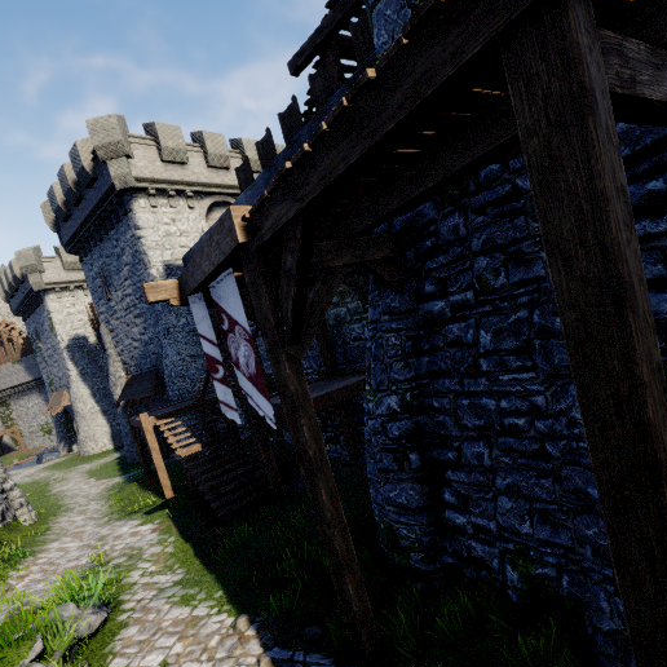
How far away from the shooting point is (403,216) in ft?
20.8

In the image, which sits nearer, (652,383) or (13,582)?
(652,383)

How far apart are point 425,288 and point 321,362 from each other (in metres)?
9.20

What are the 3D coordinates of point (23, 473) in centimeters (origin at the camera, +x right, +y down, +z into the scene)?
(-2507, 1155, 3508)

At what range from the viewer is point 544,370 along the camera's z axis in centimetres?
453

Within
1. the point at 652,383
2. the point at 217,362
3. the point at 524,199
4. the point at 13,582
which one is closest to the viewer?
the point at 652,383

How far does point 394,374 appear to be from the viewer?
6344mm

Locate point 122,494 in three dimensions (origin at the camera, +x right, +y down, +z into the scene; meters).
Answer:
(-9.05, 7.00, 18.19)

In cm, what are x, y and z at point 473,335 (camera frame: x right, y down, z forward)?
(187, 3, 536)

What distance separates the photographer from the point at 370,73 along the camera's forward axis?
9.01 feet

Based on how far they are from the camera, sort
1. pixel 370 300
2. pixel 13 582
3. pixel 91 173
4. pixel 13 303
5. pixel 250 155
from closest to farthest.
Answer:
1. pixel 370 300
2. pixel 13 582
3. pixel 91 173
4. pixel 250 155
5. pixel 13 303

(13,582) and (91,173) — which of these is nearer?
(13,582)

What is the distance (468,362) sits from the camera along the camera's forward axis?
5.43m

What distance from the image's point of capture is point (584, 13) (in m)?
1.85

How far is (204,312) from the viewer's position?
7.98 m

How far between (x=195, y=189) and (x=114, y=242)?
5.37 m

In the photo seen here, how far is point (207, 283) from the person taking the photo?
23.8ft

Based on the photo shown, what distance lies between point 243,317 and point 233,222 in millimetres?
2256

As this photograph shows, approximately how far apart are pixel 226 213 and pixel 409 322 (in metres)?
2.94

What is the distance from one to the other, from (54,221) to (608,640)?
32915mm

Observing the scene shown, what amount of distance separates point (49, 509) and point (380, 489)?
1891 centimetres

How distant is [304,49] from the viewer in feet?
42.2

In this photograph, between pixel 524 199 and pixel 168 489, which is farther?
pixel 168 489
